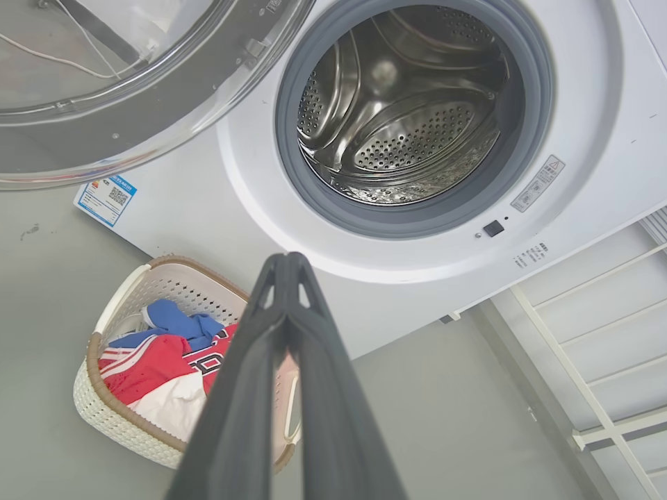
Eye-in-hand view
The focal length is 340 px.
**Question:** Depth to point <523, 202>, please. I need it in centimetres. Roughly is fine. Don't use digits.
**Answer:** fifty centimetres

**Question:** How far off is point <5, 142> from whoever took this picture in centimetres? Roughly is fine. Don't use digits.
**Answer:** twenty centimetres

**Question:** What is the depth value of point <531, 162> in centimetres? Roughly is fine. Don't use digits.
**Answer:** forty-seven centimetres

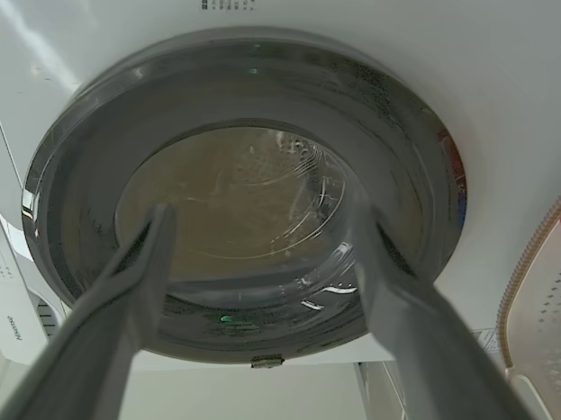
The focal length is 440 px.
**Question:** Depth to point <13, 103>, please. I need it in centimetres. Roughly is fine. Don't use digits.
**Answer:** forty-one centimetres

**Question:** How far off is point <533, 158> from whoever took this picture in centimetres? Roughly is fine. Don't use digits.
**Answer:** fifty-two centimetres

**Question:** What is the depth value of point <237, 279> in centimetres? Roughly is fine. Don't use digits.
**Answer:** sixty-five centimetres

